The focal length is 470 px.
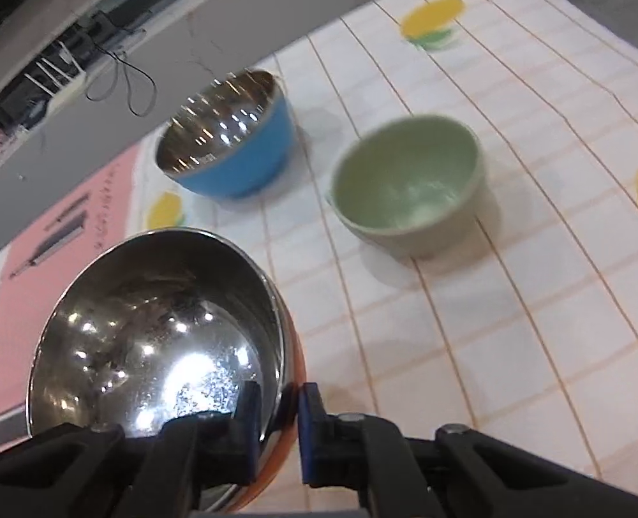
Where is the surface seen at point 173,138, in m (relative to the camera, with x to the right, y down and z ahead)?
(-0.136, -0.115, 0.430)

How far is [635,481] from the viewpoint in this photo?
172 mm

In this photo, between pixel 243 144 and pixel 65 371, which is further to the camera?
pixel 243 144

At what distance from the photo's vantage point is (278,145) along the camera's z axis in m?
0.389

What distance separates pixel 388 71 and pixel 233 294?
13.66 inches

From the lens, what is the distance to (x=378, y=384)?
0.269m

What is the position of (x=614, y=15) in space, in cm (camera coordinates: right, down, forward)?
(76.2, -62.0, 92.9)

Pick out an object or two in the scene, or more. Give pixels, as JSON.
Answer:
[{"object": "blue bowl", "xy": [223, 150]}]

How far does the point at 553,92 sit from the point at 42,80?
1811 mm

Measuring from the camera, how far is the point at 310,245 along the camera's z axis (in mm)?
357

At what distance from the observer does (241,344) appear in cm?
17.7

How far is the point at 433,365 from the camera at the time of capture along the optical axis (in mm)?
261

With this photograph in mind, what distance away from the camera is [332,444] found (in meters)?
0.093

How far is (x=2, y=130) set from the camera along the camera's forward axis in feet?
5.477

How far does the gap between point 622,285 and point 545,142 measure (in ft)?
0.413

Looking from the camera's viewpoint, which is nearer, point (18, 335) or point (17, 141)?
point (18, 335)

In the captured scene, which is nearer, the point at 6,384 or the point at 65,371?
the point at 65,371

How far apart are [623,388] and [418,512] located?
0.200 m
